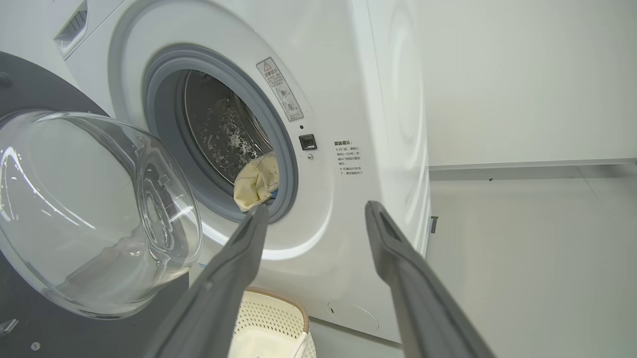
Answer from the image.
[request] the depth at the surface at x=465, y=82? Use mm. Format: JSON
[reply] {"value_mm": 716}
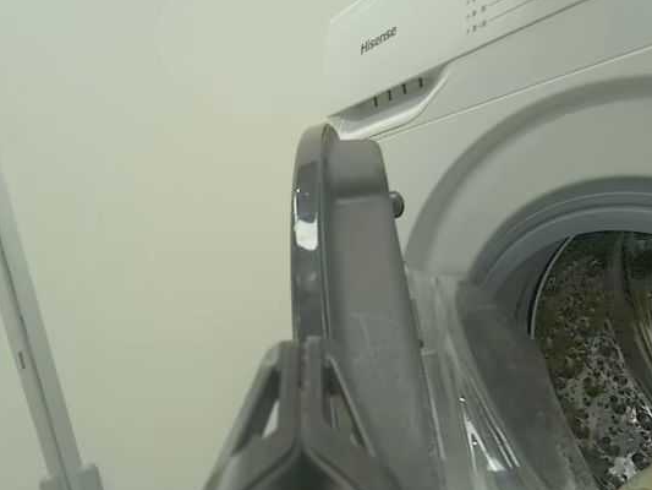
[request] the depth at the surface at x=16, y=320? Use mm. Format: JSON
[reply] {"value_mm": 1083}
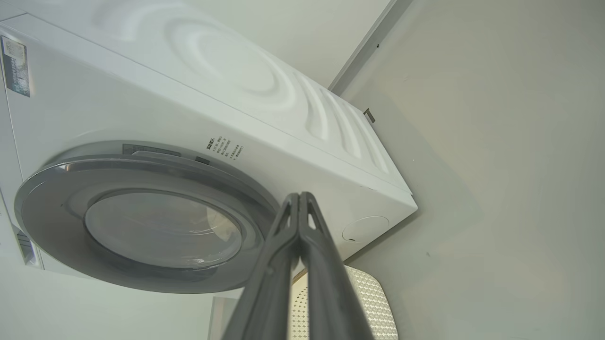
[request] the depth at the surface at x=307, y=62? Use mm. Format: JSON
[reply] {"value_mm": 863}
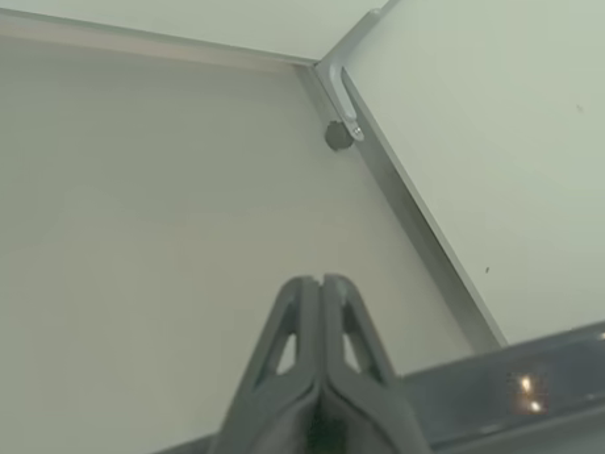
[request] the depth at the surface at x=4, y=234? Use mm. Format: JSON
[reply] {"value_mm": 769}
